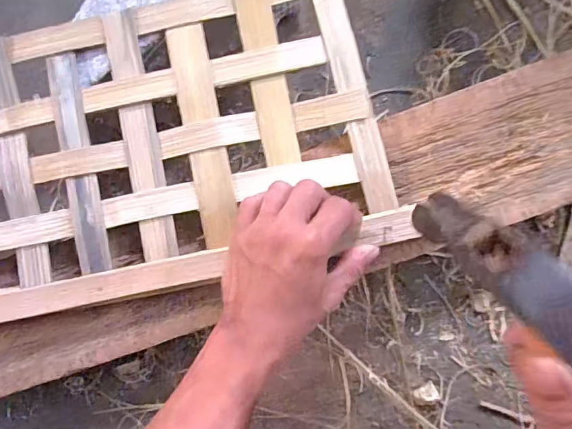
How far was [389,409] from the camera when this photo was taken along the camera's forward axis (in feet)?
1.358

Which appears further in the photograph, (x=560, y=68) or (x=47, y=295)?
(x=560, y=68)

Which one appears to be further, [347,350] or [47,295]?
[347,350]

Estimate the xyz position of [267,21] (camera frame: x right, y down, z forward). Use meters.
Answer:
(-0.017, -0.155, 0.373)

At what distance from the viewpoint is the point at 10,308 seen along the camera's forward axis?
1.142ft

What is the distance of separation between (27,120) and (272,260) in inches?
9.20

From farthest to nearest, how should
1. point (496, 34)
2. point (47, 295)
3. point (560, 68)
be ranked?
1. point (496, 34)
2. point (560, 68)
3. point (47, 295)

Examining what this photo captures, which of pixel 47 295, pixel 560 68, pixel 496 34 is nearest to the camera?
pixel 47 295

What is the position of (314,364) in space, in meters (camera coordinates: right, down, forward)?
(0.022, 0.131, 0.416)

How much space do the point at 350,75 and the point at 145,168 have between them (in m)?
0.177

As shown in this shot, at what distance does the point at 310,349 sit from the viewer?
41.8 centimetres

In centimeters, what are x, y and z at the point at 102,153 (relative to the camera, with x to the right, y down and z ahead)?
(-15.1, -5.0, 36.5)

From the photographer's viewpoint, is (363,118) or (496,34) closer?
(363,118)

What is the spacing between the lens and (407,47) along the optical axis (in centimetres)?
44.2

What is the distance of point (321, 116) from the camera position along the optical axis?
0.374 m

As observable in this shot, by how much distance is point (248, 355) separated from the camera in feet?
0.979

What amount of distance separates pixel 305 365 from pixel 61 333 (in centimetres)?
20.9

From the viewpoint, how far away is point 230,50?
14.58 inches

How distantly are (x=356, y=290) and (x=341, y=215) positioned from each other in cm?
11.8

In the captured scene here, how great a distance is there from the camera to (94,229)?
35.6 cm

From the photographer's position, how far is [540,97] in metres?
0.387

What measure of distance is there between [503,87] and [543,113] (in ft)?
0.115

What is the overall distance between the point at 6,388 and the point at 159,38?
31.9 cm
